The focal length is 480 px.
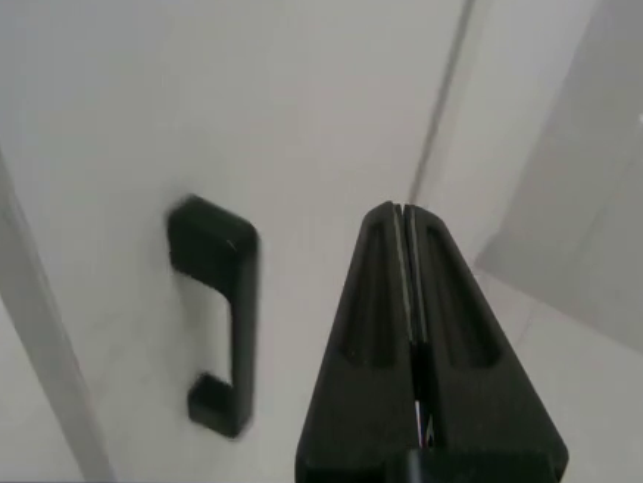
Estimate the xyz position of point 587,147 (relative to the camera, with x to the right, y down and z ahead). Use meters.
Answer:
(0.543, -0.190, 0.921)

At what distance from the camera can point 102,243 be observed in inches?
4.85

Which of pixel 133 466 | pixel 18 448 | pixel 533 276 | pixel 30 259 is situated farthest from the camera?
pixel 533 276

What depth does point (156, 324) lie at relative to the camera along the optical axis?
0.155 meters

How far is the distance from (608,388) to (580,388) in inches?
2.76

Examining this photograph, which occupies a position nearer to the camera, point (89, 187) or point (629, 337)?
point (89, 187)

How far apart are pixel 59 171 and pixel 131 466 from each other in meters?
0.119

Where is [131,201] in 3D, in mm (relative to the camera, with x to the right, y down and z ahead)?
(-47, -10, 126)

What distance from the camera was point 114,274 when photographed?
0.131 metres

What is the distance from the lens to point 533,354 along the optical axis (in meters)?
1.070

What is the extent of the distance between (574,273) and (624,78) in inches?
17.42

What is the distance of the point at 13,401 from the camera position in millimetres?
837

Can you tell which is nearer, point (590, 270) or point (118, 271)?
point (118, 271)

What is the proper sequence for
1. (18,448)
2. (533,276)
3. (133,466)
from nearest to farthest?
1. (133,466)
2. (18,448)
3. (533,276)

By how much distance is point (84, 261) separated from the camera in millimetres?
121

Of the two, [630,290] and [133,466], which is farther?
[630,290]

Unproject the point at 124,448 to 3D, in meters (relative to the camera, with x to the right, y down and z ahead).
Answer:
(-0.066, 0.070, 0.169)

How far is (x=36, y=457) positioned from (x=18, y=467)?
0.077ft

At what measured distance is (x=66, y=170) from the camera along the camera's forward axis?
108mm

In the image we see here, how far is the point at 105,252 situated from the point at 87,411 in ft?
0.173

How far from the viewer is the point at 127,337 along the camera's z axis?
5.74 inches

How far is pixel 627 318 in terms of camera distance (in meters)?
1.034

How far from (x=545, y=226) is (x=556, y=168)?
5.60 inches
